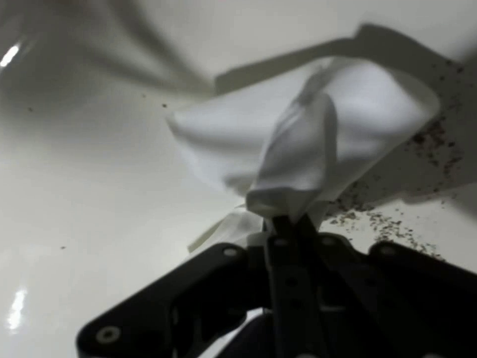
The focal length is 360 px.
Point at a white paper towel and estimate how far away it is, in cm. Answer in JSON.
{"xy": [285, 138], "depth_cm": 13.1}
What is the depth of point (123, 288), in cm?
19.8
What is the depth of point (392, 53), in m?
0.130
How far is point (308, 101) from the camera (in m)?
0.126
